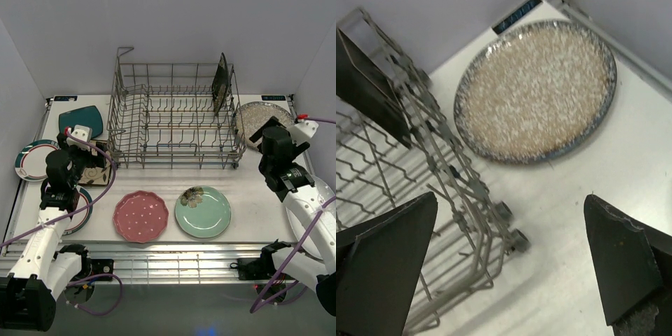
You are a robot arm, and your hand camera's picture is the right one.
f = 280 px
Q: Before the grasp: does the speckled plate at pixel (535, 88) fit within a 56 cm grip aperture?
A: yep
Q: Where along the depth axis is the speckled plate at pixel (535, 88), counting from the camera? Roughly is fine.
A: 46 cm
